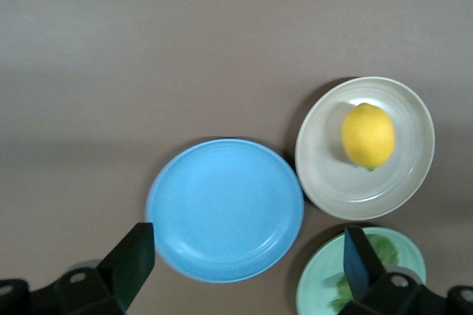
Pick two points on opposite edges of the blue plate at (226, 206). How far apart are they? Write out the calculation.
Physical span ≈ 19.3 cm
Edges: (204, 142), (247, 278)
Span in pixels = √((247 - 204)² + (278 - 142)²) = 143 px
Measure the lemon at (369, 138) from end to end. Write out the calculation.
Physical span ≈ 7.7 cm
Edges: (354, 109), (382, 164)
Span in pixels = √((382 - 354)² + (164 - 109)²) = 62 px
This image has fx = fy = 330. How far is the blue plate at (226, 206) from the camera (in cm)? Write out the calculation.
Depth = focal length × physical span / span in pixels = 330 × 19.3 / 143 = 44.5 cm
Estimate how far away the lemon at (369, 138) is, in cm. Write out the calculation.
Depth = focal length × physical span / span in pixels = 330 × 7.7 / 62 = 41.0 cm
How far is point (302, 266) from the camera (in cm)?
45.9
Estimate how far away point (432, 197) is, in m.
0.481
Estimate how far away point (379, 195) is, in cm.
44.9
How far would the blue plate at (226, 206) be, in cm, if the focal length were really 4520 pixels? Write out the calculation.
Depth = focal length × physical span / span in pixels = 4520 × 19.3 / 143 = 610.0 cm
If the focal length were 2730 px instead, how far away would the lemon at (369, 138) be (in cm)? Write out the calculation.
Depth = focal length × physical span / span in pixels = 2730 × 7.7 / 62 = 339.0 cm
